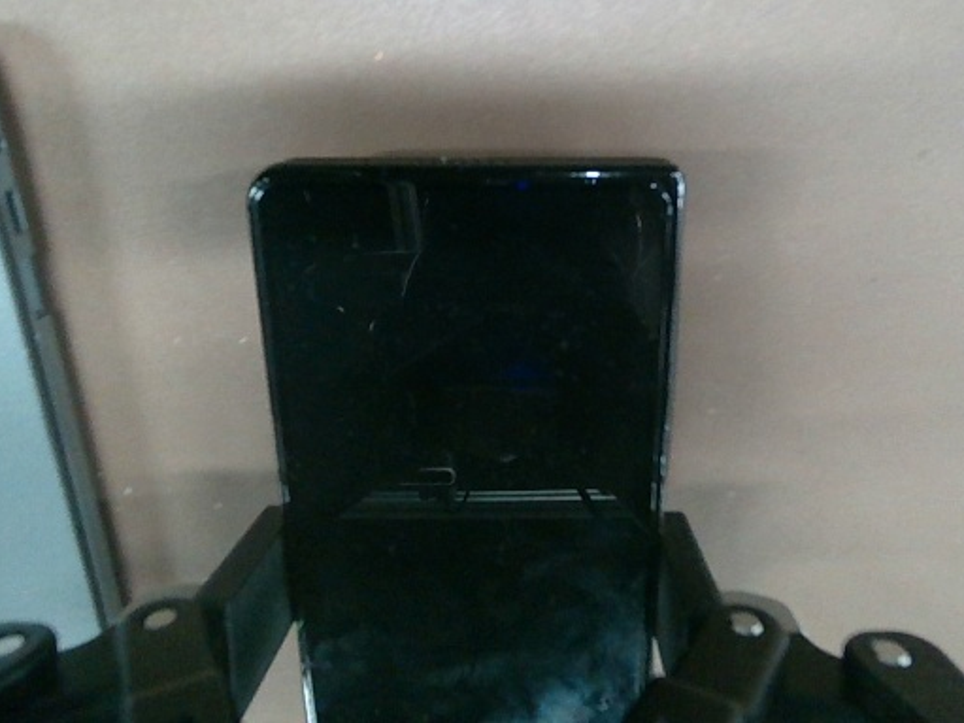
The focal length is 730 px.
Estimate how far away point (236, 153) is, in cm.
13.5
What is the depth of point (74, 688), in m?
0.103
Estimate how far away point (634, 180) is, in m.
0.117
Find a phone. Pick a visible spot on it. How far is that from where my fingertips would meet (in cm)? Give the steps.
Where the fingertips would meet: at (481, 538), depth ≈ 16.4 cm
Phone: at (468, 316), depth ≈ 12.4 cm
Forward = object depth - fingertip depth = 12.4 - 16.4 = -4.0 cm
Right of the fingertips ≈ 0.1 cm
Down from the fingertips ≈ -5.2 cm
Total distance = sqrt(forward^2 + right^2 + down^2) = sqrt((-4.0)^2 + 0.1^2 + (-5.2)^2) = 6.6 cm
